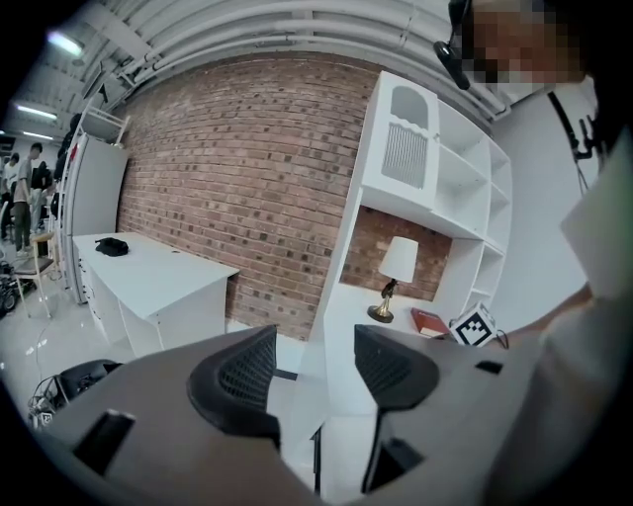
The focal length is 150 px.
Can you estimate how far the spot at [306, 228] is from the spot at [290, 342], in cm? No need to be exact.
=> around 76 centimetres
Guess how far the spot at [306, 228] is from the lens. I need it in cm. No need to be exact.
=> around 83 centimetres
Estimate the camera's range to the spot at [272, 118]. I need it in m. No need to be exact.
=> around 0.74 metres
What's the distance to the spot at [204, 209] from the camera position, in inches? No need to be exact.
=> around 32 inches
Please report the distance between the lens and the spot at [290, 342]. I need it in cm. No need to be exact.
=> around 92 centimetres
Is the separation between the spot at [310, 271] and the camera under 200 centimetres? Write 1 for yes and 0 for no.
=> 1
